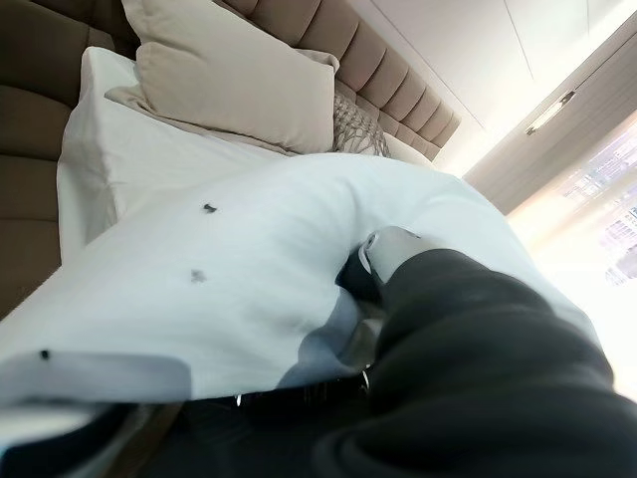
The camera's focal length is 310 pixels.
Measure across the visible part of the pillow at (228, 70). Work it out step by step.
Physical span ≈ 58.0 cm
Edge pixels: (137, 50), (332, 94)
Apparent span = √((332 - 137)² + (94 - 50)²) = 200 px
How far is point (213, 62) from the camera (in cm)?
72.7
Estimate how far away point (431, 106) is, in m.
1.651
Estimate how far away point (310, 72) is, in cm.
98.8
